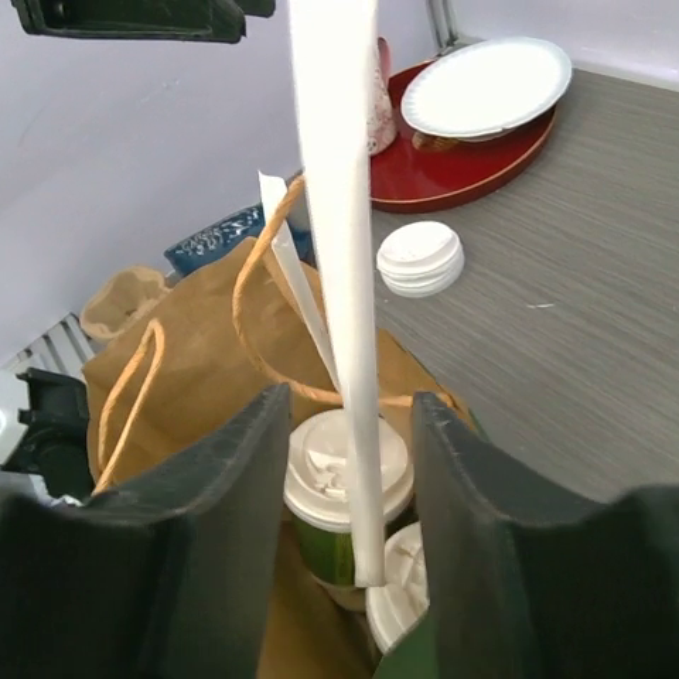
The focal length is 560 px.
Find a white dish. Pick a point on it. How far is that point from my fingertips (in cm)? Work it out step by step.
Where the fingertips would meet: at (348, 405), depth ≈ 14.9 cm
White dish: at (490, 85), depth ≈ 70.3 cm
Forward = object depth − fingertip depth = 70.3 − 14.9 = 55.4 cm
Right of the fingertips ≈ 17.1 cm
Down from the fingertips ≈ -34.1 cm
Distance = √(forward² + right² + down²) = √(55.4² + 17.1² + (-34.1)²) = 67.3 cm
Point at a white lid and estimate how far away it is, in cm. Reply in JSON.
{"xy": [314, 481], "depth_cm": 33.8}
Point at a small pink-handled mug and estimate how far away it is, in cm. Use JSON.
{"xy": [382, 130], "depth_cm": 71.5}
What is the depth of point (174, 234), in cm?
79.9
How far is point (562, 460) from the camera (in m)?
0.434
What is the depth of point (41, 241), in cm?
69.7
